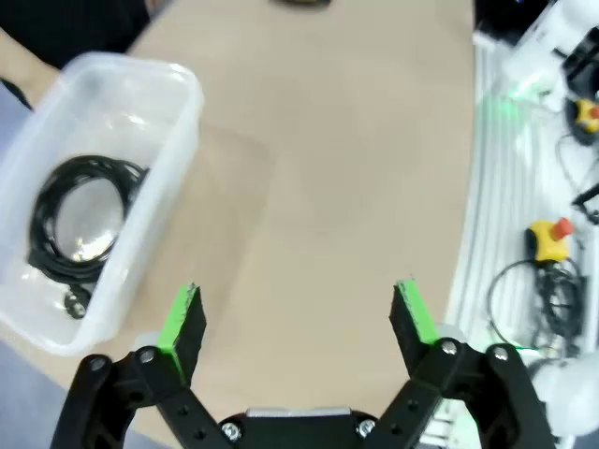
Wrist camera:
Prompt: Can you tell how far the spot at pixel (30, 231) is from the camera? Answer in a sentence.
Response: From the viewpoint of this photo, the spot at pixel (30, 231) is 12.3 in away.

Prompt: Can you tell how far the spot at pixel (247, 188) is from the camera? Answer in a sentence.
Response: From the viewpoint of this photo, the spot at pixel (247, 188) is 16.9 in away.

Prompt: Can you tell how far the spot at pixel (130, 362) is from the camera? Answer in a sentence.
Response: From the viewpoint of this photo, the spot at pixel (130, 362) is 3.8 in away.

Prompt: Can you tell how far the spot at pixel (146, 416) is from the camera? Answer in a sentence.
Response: From the viewpoint of this photo, the spot at pixel (146, 416) is 13.1 in away.

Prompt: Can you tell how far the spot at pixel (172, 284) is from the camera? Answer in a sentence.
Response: From the viewpoint of this photo, the spot at pixel (172, 284) is 15.1 in away.

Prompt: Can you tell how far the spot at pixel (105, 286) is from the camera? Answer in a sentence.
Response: From the viewpoint of this photo, the spot at pixel (105, 286) is 10.5 in away.

